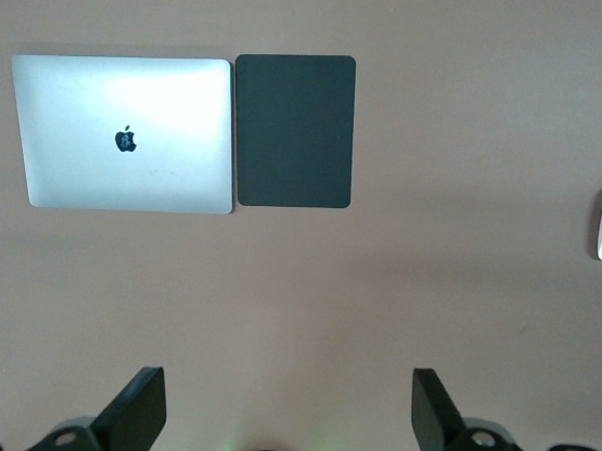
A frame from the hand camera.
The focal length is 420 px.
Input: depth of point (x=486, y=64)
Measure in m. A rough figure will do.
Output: about 0.56m
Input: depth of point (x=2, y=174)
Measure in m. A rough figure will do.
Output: about 0.63m
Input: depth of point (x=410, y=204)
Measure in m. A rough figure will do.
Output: about 0.60m
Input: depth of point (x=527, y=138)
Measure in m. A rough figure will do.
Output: about 0.57m
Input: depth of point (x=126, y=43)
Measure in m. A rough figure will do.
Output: about 0.58m
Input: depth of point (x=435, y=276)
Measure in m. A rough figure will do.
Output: about 0.62m
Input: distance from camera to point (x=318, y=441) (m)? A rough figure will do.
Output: about 0.69m
